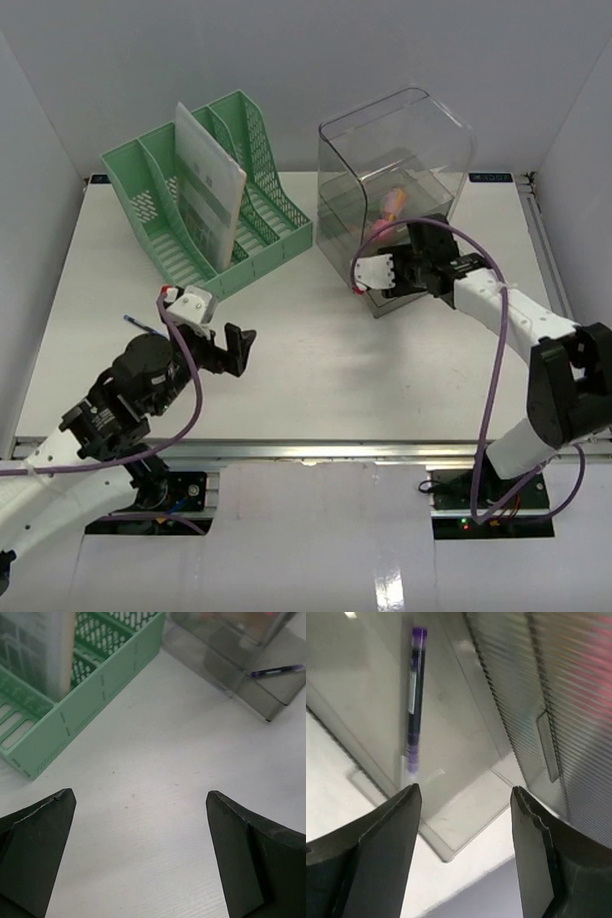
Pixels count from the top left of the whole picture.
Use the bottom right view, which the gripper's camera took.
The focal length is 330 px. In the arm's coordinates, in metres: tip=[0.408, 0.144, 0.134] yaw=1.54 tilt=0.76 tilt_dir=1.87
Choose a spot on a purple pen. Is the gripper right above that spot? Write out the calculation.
Purple pen: pixel (413, 702)
Where the gripper would land: (353, 701)
Error right in the picture ~ 0.039 m
Error up in the picture ~ -0.011 m
Picture right, in the arm's axes = (cos(yaw), sin(yaw)) = (cos(1.54), sin(1.54)) = (0.031, 1.000)
Picture up, in the arm's axes = (-sin(yaw), cos(yaw)) = (-1.000, 0.031)
Move = error right * picture right + error up * picture up = 0.039 * (0.031, 1.000) + (-0.011) * (-1.000, 0.031) = (0.012, 0.039) m
Goal = tip + move = (0.408, 0.144) + (0.012, 0.039) = (0.420, 0.183) m
Distance to move = sqrt(0.012**2 + 0.039**2) = 0.041 m
Lined up (within 0.02 m)? 0.041 >= 0.02, so no
